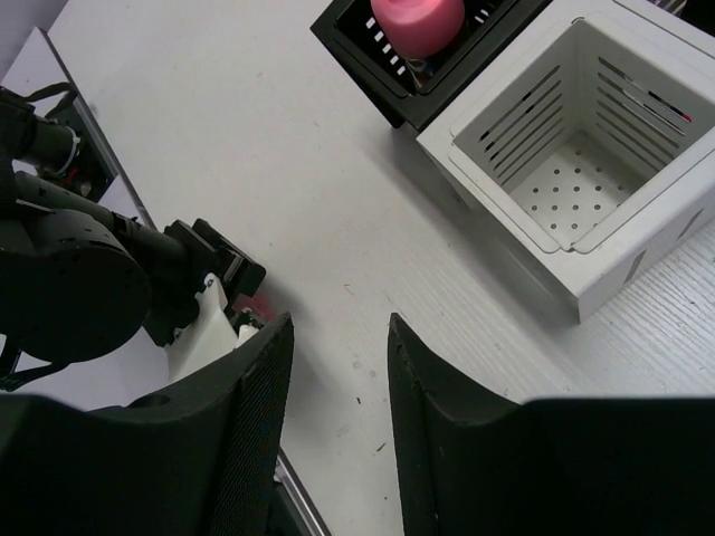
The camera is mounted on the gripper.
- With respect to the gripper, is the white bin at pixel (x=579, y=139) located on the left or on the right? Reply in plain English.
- Right!
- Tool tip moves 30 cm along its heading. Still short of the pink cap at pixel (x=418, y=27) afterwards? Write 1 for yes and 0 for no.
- 0
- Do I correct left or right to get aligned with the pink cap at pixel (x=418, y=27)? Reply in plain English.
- Right!
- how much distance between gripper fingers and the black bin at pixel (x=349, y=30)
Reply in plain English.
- Looks like 19.5 cm.
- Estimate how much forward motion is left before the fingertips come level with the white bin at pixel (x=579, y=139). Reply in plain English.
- The white bin at pixel (x=579, y=139): 16.4 cm.
